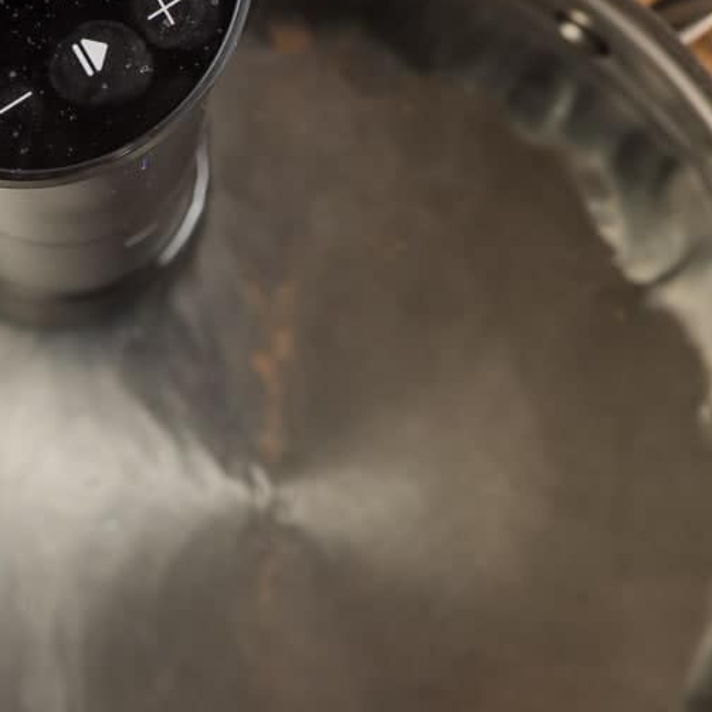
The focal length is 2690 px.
* **the play button seen at 102,65 observed depth:** 48 centimetres
* **distance from camera to the surface at 348,397:** 57 centimetres
* **which farther the sous vide immersion circulator vs the surface at 424,569:** the surface at 424,569
* **the surface at 711,427 z-depth:** 57 centimetres
* **camera depth of the surface at 109,481:** 57 centimetres
